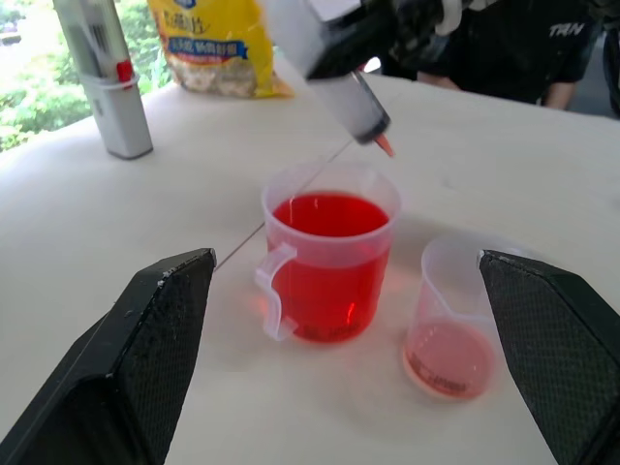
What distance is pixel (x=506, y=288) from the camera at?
8.7 cm
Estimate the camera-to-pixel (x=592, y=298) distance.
6.7 cm
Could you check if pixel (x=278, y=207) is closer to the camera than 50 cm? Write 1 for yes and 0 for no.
1
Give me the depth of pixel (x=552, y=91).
97.8 cm
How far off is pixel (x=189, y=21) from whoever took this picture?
54.5 cm
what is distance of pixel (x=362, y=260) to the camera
23.1 cm
